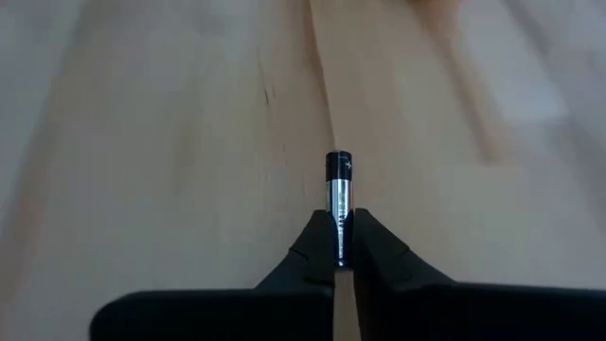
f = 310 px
How far does the camera sit from point <533, 234>?
a. 56.7 cm b. 6.3 cm c. 27.3 cm d. 13.2 cm

d. 13.2 cm

Need depth of point <146, 84> from the camera.
a. 8.2 cm b. 29.7 cm c. 56.5 cm d. 15.6 cm

d. 15.6 cm

please estimate depth for point <15, 211>
a. 5.0 cm b. 3.2 cm c. 12.3 cm d. 7.8 cm

c. 12.3 cm

How big is the depth gap between point <544, 172> and point <202, 273>?
a. 4.5 cm b. 3.0 cm

b. 3.0 cm

Please determine how far apart point <30, 42> and point <258, 148> are.
a. 14.0 cm b. 48.2 cm c. 26.0 cm

a. 14.0 cm

distance camera point <30, 42>
a. 16.4 cm b. 4.4 cm c. 31.9 cm d. 8.5 cm

a. 16.4 cm

Any idea how far point <15, 211> is from point <202, 273>?
a. 35.8 cm b. 75.5 cm c. 17.0 cm d. 8.1 cm

d. 8.1 cm

Give me the depth of point <258, 148>.
a. 9.0 cm b. 22.6 cm c. 14.3 cm d. 35.8 cm

c. 14.3 cm

